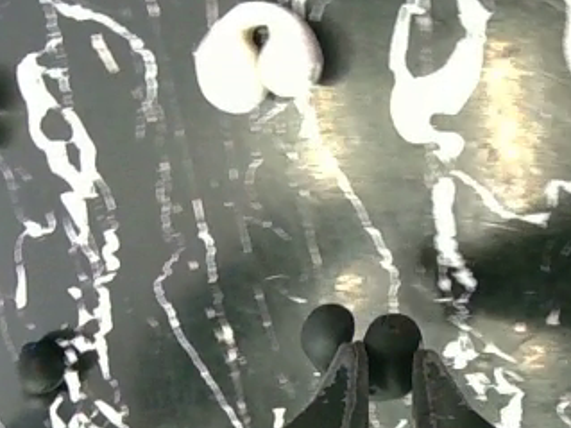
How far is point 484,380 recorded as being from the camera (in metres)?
0.16

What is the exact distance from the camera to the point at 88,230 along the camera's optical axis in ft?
0.77

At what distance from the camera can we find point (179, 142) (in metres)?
0.20

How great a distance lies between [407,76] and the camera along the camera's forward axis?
0.493 ft

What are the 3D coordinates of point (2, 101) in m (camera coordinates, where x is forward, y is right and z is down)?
(0.241, -0.088, -0.035)

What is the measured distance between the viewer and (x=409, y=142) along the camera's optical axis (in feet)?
0.51

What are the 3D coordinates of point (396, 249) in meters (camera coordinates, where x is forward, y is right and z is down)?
(0.165, 0.026, 0.008)

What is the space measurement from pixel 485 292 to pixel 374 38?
2.39 inches

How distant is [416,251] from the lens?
0.16m

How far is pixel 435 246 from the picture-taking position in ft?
0.52

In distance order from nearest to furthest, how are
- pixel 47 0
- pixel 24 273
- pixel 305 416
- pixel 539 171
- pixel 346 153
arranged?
pixel 305 416 → pixel 539 171 → pixel 346 153 → pixel 47 0 → pixel 24 273

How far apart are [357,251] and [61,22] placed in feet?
0.36

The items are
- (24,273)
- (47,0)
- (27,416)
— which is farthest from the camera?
(27,416)

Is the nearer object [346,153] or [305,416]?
[305,416]

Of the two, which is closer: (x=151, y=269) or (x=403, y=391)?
(x=403, y=391)

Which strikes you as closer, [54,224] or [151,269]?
[151,269]

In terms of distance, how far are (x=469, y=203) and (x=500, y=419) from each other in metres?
0.05

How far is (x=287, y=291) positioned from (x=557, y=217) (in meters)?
0.08

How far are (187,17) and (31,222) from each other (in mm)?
107

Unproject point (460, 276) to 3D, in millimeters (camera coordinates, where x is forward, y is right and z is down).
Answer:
(156, 40, 14)

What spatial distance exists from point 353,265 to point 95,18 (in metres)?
0.10

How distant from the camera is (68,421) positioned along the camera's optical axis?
0.930 ft

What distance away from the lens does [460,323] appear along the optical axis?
0.524ft
